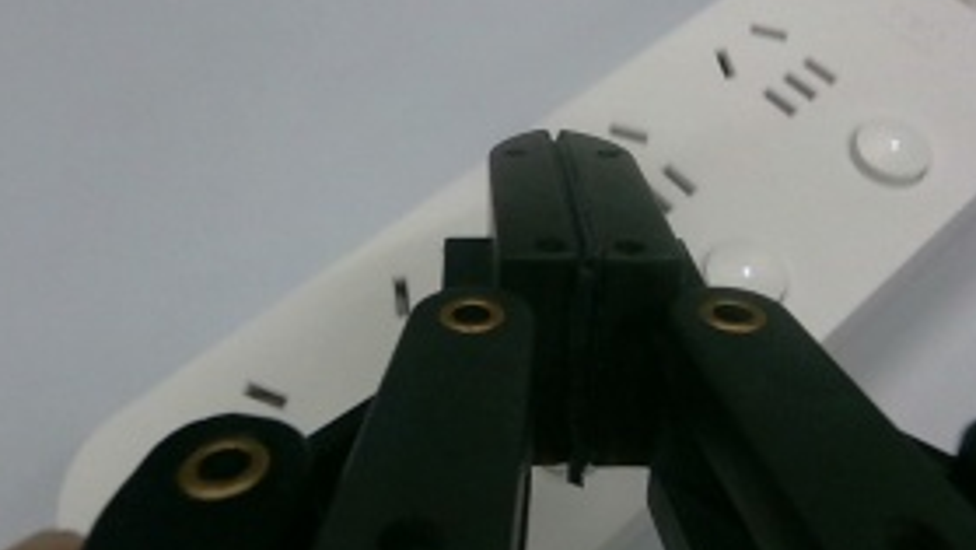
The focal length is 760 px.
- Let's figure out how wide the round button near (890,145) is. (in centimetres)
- About 1.4 cm, judging by the image.
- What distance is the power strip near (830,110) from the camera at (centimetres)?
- Around 15.9 cm.
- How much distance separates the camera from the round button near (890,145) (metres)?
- I'd estimate 0.151 m.
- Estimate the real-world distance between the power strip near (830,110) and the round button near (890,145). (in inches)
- roughly 0.6 in
